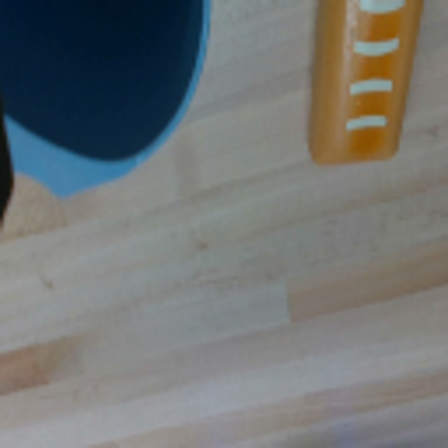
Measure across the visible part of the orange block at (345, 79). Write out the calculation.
Physical span ≈ 4.6 cm
Opposite edges: (312, 77), (406, 84)
Span in pixels = √((406 − 312)² + (84 − 77)²) = 94 px
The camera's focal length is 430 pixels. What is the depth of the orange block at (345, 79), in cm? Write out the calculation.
Depth = focal length × physical span ÷ span in pixels = 430 × 4.6 ÷ 94 = 21.0 cm
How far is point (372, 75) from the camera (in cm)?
21.2
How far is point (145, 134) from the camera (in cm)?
13.0
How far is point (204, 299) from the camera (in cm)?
31.6
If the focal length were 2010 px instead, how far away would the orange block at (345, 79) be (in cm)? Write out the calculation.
Depth = focal length × physical span ÷ span in pixels = 2010 × 4.6 ÷ 94 = 98.4 cm
